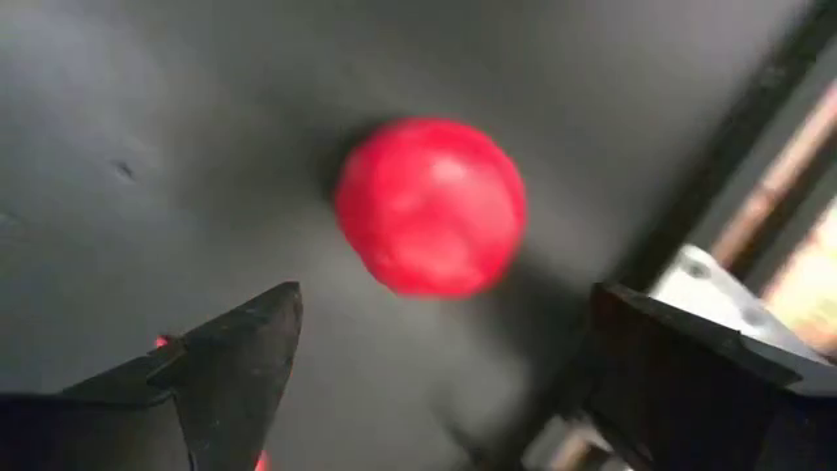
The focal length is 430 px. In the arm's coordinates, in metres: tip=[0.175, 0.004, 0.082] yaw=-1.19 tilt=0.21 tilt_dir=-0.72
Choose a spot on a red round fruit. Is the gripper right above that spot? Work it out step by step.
Red round fruit: at (430, 202)
Spot straight below the gripper: (425, 257)
Error right in the image: about 0.002 m
Error up in the image: about 0.019 m
Image right, in the arm's axes = (cos(yaw), sin(yaw)) = (cos(-1.19), sin(-1.19)) = (0.372, -0.928)
Image up, in the arm's axes = (-sin(yaw), cos(yaw)) = (0.928, 0.372)
Move = error right * image right + error up * image up = 0.002 * (0.372, -0.928) + 0.019 * (0.928, 0.372) = (0.018, 0.005) m
Goal = tip + move = (0.175, 0.004) + (0.018, 0.005) = (0.193, 0.009) m
Length of the move = sqrt(0.018^2 + 0.005^2) = 0.019 m
Lined up (within 0.02 m)? 0.019 < 0.02, so yes
